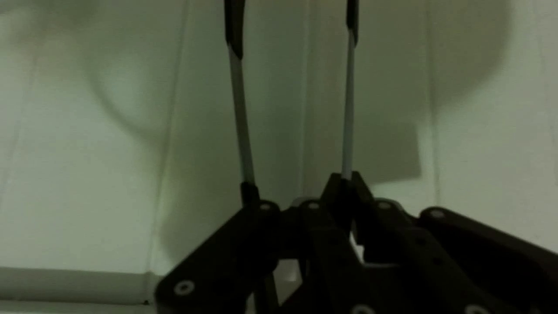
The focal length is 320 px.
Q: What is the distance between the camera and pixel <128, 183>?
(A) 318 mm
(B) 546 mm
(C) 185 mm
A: C
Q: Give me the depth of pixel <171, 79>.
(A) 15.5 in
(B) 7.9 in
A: B
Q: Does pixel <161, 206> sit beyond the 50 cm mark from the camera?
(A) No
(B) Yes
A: A
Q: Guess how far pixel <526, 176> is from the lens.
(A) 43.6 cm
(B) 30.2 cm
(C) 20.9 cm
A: C
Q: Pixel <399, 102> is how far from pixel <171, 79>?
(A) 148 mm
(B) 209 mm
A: A
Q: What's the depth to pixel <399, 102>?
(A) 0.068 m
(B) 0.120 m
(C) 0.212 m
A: C
